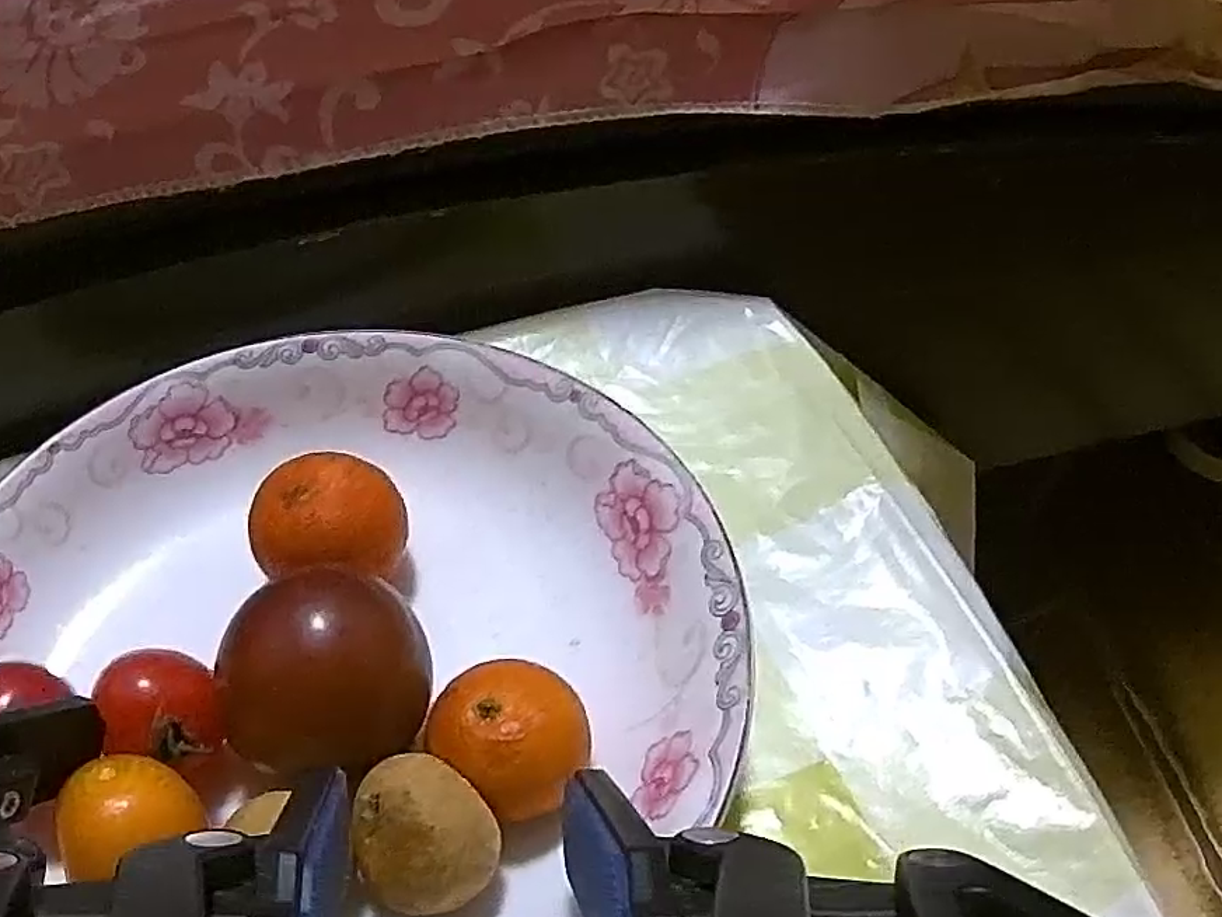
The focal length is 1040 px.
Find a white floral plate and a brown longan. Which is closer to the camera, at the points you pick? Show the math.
White floral plate: pixel (562, 466), depth: about 23.2 cm
Brown longan: pixel (426, 833), depth: about 17.2 cm
Depths: 17.2 < 23.2
Closer to the camera: brown longan
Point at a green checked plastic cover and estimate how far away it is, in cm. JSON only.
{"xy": [856, 617], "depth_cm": 21.7}
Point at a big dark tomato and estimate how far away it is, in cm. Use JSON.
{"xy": [323, 670], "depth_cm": 18.4}
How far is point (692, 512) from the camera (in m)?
0.204
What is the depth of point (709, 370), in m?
0.269
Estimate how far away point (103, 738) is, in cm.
19.2
